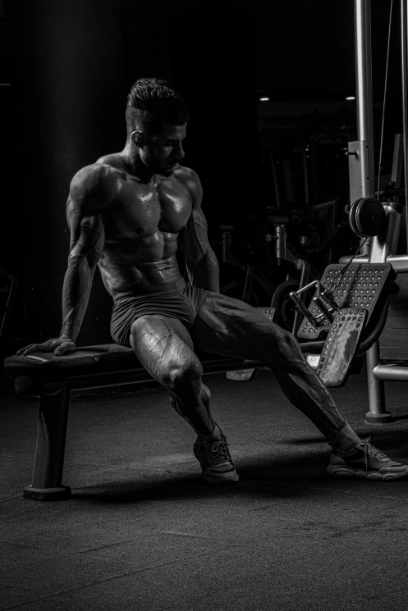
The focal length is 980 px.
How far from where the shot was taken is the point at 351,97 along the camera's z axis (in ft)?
55.1

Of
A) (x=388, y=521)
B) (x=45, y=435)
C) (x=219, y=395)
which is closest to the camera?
(x=388, y=521)

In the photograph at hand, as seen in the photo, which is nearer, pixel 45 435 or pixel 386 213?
pixel 45 435

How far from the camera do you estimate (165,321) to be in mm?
3471

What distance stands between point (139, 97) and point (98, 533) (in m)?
1.56

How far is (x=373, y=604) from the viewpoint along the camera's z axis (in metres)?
2.13

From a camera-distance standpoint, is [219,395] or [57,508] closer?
[57,508]

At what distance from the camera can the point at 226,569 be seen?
2443mm

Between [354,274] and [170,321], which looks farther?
[354,274]

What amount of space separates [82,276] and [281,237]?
528cm

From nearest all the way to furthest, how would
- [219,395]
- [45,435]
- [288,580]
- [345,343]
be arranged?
[288,580] → [45,435] → [345,343] → [219,395]

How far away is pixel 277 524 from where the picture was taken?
2879 millimetres

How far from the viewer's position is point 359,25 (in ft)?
15.1

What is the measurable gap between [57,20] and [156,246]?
2.85 metres

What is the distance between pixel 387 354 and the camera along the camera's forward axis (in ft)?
15.2

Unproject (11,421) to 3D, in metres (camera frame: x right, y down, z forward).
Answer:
(-1.02, 0.62, 5.22)

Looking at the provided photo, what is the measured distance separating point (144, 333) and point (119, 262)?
0.32m

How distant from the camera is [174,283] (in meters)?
3.65

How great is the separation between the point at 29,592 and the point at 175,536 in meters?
0.56

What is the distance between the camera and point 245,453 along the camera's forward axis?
405 centimetres

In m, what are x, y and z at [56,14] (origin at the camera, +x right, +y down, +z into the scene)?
(-0.89, -1.76, 5.92)

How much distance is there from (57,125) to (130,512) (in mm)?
3377

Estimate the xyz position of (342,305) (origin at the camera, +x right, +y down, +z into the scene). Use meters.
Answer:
(0.60, 0.00, 4.22)
